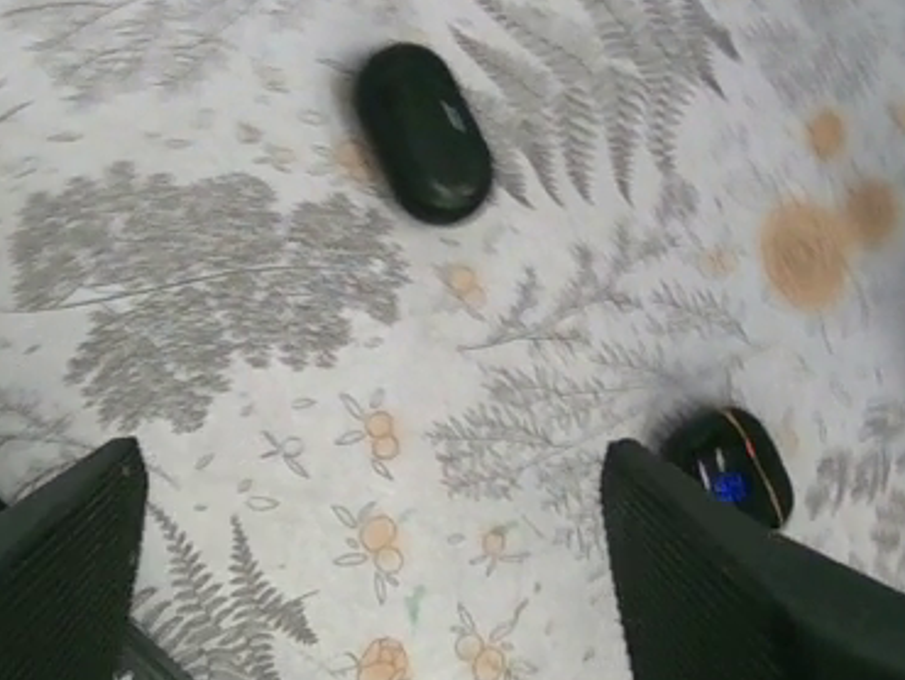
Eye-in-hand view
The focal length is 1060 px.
The span of the small black pebble-shaped charging case seen at 429,145 from edge to edge is 4 centimetres.
The maximum extent of the small black pebble-shaped charging case seen at 429,145 is roughly 6 centimetres.
The z-distance from the camera to the small black pebble-shaped charging case seen at 429,145 is 36 centimetres.
